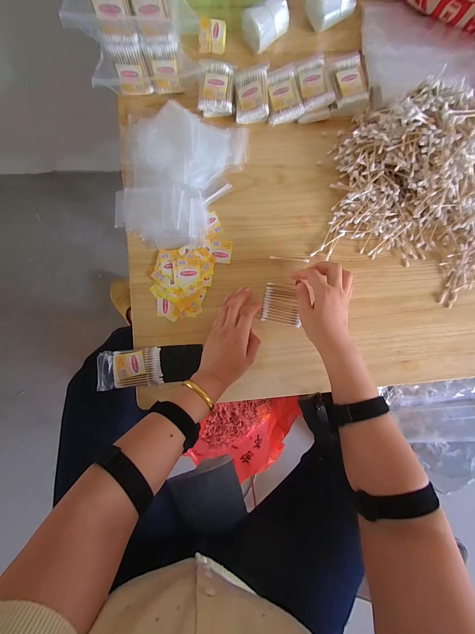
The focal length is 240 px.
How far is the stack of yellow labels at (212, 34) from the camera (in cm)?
43.9
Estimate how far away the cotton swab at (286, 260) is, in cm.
43.7
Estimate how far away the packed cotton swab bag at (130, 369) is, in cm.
41.3
